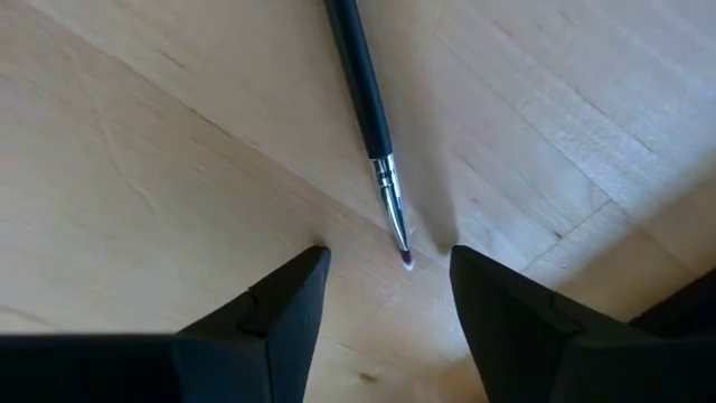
measured depth of the surface at (214, 320) (centimetres): 6.3
measured distance the surface at (442, 101) to the paintbrush @ (369, 116) (centimetres): 1.8
dist the surface at (348, 330) to the surface at (451, 139) (centimetres): 7.3
the surface at (142, 47) distance to camera (centimetres): 7.7
the paintbrush @ (369, 116) camera depth (centimetres): 8.4
camera-nearest of the surface at (348, 330) and the surface at (484, 310): surface at (484, 310)
range to the surface at (451, 139) (centimetres): 9.0
measured depth of the surface at (330, 123) (centimetres): 8.7
